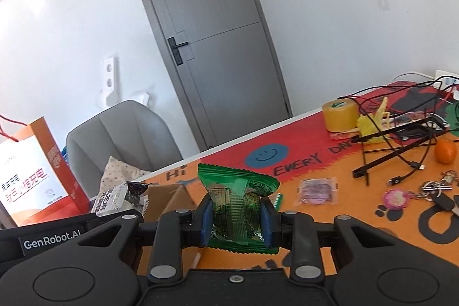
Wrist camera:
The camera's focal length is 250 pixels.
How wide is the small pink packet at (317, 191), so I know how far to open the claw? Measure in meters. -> 0.04
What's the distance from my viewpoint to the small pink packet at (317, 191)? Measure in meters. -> 0.32
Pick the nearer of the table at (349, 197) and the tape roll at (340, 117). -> table
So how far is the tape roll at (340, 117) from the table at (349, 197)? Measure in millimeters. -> 202
